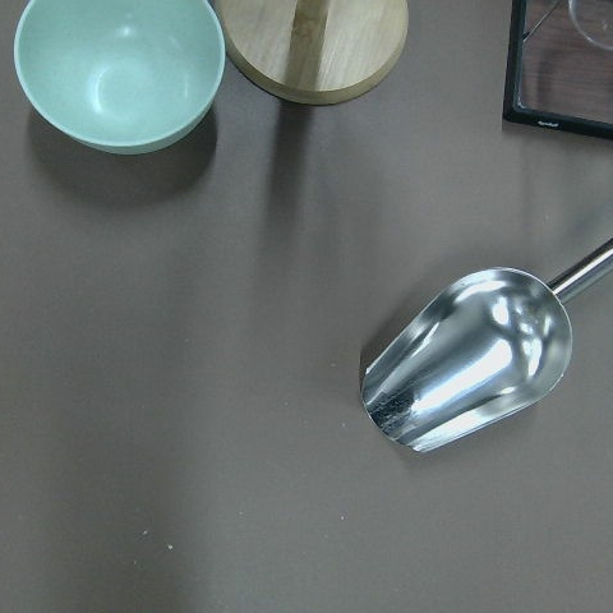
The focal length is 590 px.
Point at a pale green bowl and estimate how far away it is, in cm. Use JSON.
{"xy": [123, 73], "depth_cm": 42.9}
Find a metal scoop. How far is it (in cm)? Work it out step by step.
Pixel: (485, 350)
Endpoints: (493, 269), (552, 387)
Size in the image = sqrt((552 - 493)^2 + (387 - 269)^2) = 132 px
True size: about 9.0 cm
Distance from the camera = focal length * true size / size in the image = 590 * 9.0 / 132 = 40.2 cm
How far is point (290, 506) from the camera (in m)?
0.41
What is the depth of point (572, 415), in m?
0.44
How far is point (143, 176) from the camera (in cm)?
43.1
